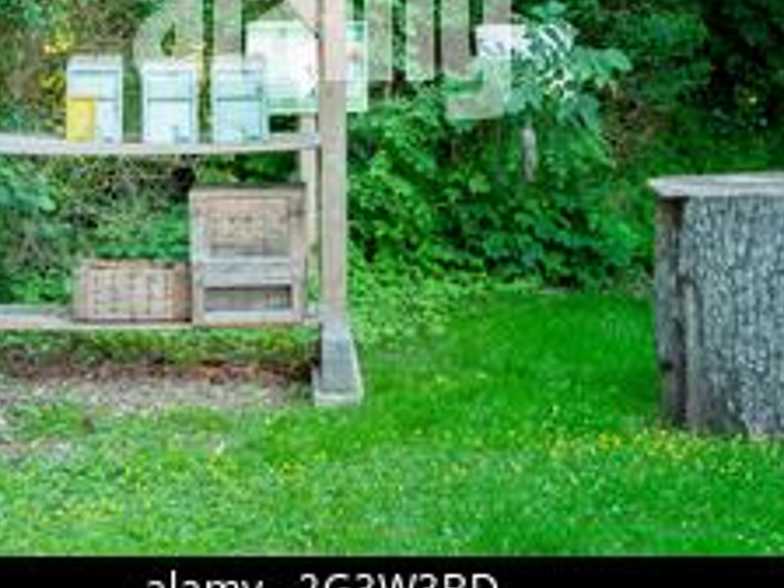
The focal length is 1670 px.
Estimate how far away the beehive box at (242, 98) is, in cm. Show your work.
Edges: (235, 54), (240, 142)
Actual span ≈ 38.9 cm
Span in pixels = √((240 − 235)² + (142 − 54)²) = 88 px
Depth = focal length × actual span ÷ span in pixels = 1670 × 38.9 ÷ 88 = 738.2 cm
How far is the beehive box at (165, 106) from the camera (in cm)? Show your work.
Edges: (169, 57), (169, 144)
Actual span ≈ 38.3 cm
Span in pixels = 144 − 57 = 87 px
Depth = focal length × actual span ÷ span in pixels = 1670 × 38.3 ÷ 87 = 735.2 cm
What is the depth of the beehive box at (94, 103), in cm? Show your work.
Edges: (95, 52), (93, 142)
Actual span ≈ 39.3 cm
Span in pixels = √((95 − 93)² + (142 − 52)²) = 90 px
Depth = focal length × actual span ÷ span in pixels = 1670 × 39.3 ÷ 90 = 729.2 cm
